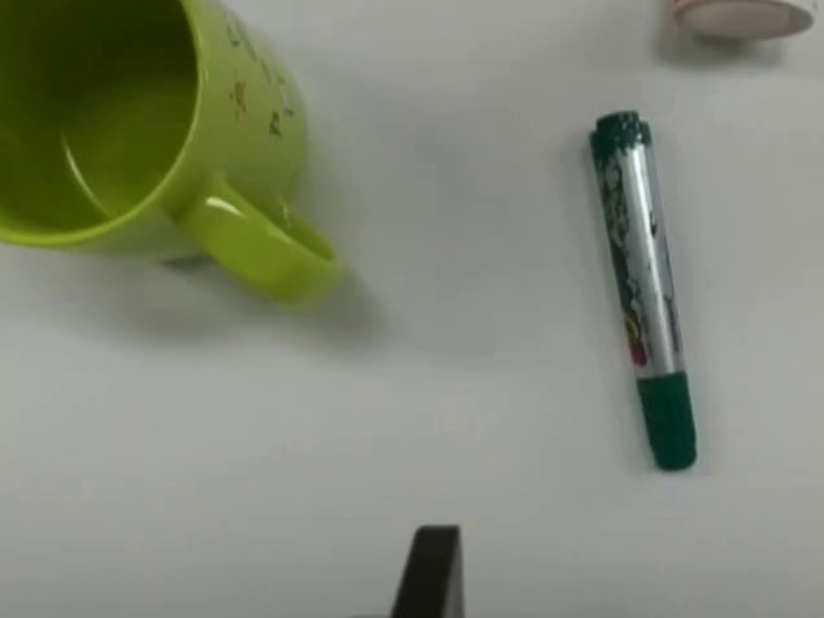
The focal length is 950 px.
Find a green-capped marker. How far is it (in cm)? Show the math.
Pixel: (647, 289)
Opposite edges: (616, 114), (670, 471)
Apparent size = sqrt((670 - 616)^2 + (471 - 114)^2) = 361 px
Actual size: about 11.8 cm
Distance = focal length * actual size / apparent size = 950 * 11.8 / 361 = 31.1 cm
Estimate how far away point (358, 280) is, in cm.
32.3
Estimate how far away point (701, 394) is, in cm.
32.9
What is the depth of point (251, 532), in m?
0.337
